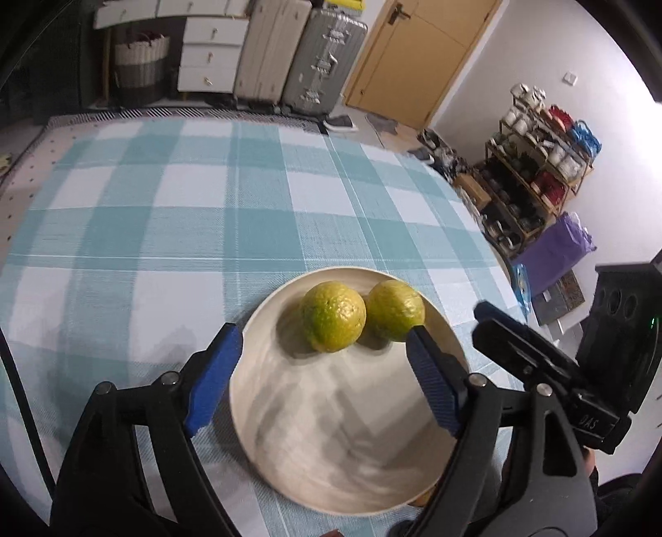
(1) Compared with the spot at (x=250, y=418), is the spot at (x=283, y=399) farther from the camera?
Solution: yes
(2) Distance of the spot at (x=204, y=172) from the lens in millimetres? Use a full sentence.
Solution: The scene depth at the spot at (x=204, y=172) is 257 millimeters.
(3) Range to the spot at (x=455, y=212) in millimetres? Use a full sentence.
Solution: From the lens, the spot at (x=455, y=212) is about 404 millimeters away.
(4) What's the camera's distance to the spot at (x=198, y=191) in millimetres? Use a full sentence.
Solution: The picture puts the spot at (x=198, y=191) at a depth of 238 millimeters.
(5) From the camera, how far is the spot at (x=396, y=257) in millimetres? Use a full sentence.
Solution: The scene depth at the spot at (x=396, y=257) is 280 millimeters.
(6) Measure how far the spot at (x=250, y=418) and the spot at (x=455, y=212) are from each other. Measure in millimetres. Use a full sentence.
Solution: Going straight from the spot at (x=250, y=418) to the spot at (x=455, y=212) covers 429 millimeters.
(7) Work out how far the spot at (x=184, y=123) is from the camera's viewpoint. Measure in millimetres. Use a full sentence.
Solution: The spot at (x=184, y=123) sits 302 millimeters from the camera.
